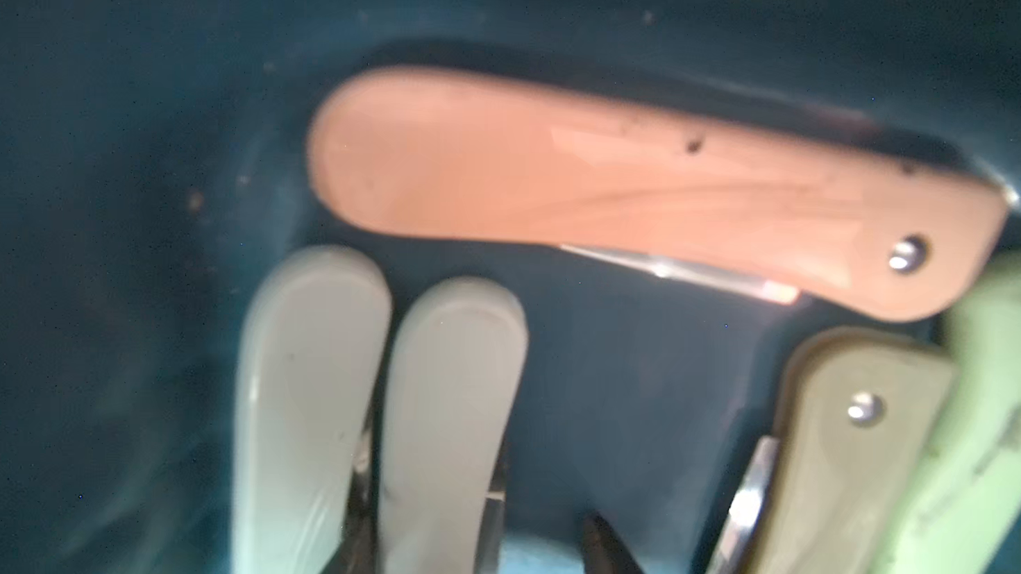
[INFO] approx. length of the salmon-pink folded knife at (634, 190): 0.099 m
[INFO] the olive knife at (835, 477) depth (from camera): 0.083 m
